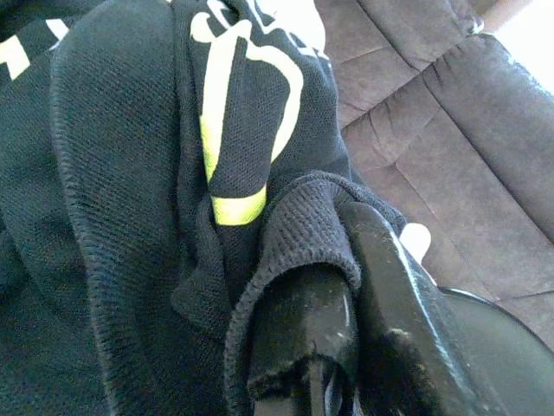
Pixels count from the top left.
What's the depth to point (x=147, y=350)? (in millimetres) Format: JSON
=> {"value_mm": 67}
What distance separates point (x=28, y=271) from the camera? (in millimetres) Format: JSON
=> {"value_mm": 80}
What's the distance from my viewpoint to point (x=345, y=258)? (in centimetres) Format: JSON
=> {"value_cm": 5.7}
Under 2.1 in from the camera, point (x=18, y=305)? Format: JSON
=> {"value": false}
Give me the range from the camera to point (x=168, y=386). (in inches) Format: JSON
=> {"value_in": 2.6}
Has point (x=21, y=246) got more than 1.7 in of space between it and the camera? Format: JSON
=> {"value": true}
